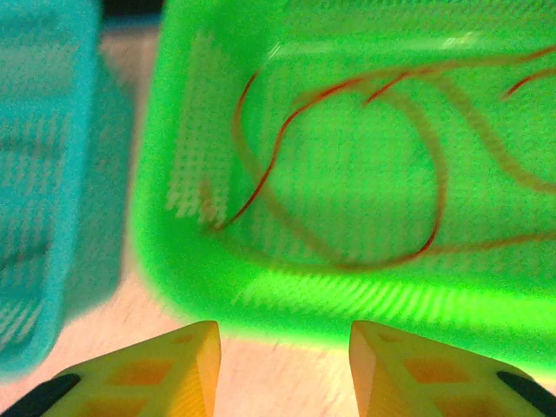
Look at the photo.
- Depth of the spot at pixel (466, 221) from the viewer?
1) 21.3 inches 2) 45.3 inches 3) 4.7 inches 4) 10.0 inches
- 4
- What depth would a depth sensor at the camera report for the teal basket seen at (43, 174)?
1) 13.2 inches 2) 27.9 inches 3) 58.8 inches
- 1
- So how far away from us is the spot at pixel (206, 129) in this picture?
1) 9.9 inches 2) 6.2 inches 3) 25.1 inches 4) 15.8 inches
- 1
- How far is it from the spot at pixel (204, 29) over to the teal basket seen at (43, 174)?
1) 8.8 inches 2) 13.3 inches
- 1
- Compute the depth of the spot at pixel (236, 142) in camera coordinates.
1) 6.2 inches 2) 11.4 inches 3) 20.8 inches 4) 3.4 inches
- 2
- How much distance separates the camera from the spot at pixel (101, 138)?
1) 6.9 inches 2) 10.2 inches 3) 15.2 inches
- 2
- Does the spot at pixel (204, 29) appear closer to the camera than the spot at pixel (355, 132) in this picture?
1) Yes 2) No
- 1
